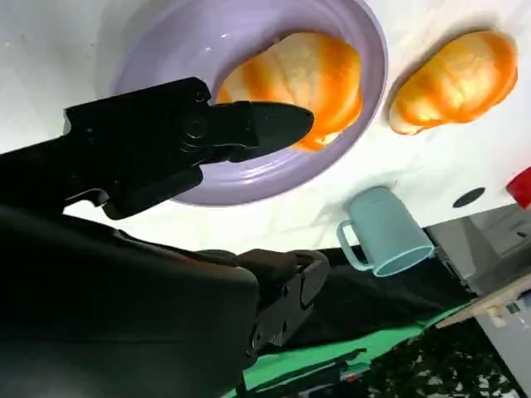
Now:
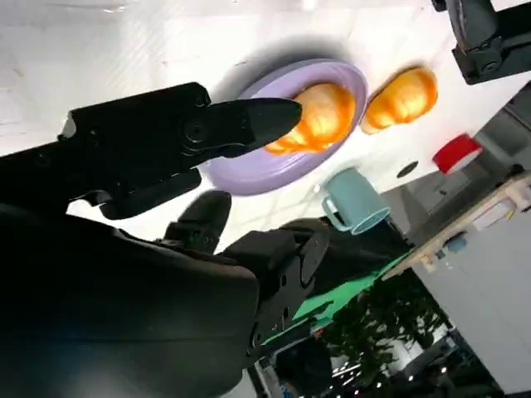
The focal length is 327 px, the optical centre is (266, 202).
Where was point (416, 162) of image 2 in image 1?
[481, 189]
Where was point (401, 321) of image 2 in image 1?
[460, 377]
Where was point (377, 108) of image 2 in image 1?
[413, 91]
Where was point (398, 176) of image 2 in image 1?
[455, 205]
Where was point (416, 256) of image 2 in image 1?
[481, 306]
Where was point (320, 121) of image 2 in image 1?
[295, 90]
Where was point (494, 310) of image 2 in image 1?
out of view
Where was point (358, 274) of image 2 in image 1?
[399, 321]
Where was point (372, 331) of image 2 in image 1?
[422, 382]
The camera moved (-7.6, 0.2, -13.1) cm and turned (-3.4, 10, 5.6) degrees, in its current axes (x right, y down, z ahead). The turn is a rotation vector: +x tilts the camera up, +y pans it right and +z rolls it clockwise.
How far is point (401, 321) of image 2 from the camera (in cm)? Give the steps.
In image 1: (460, 377)
Lens distortion: small
Without the rotation = (460, 377) rotated by (3.4, -10, -5.6) degrees = (399, 325)
Shift in y = 325 - 321 = 4 px, too small to triangulate
Depth by eye ≈ 373.6 cm
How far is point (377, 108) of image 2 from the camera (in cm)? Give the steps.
In image 1: (413, 91)
Lens distortion: small
Without the rotation = (413, 91) rotated by (3.4, -10, -5.6) degrees = (340, 65)
Shift in y = 65 - 108 = -43 px
Pixels from centre = 65 - 202 = -137 px
Depth = (focal length × move down - pixels from centre × move ahead) / shift = (327 × 0.2 - (-137) × (-13.1)) / (-43) = (65.4 - 1794.7) / (-43) = -1729.3 / (-43) = 40.2 cm
